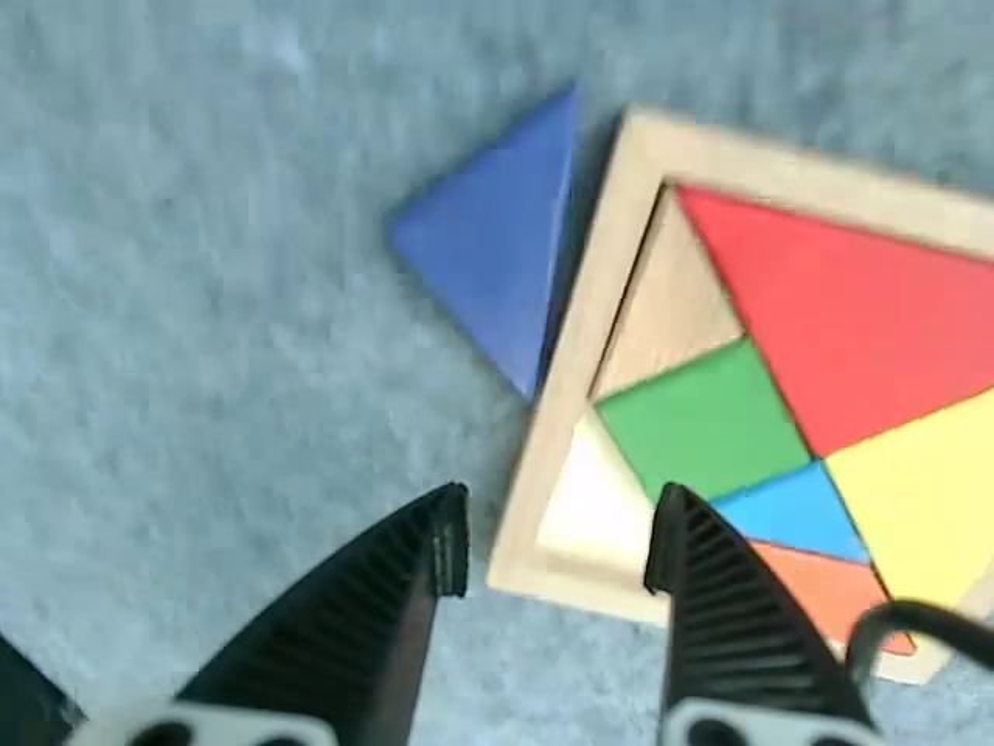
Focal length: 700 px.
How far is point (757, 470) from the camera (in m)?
0.16
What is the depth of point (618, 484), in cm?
16.9
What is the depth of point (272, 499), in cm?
18.2
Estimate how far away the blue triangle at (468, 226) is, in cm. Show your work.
Real size ≈ 3.4 cm
Edge pixels: (397, 213), (562, 243)
Size in the image = √((562 - 397)² + (243 - 213)²) = 168 px
Distance = focal length × real size / size in the image = 700 × 3.4 / 168 = 14.2 cm
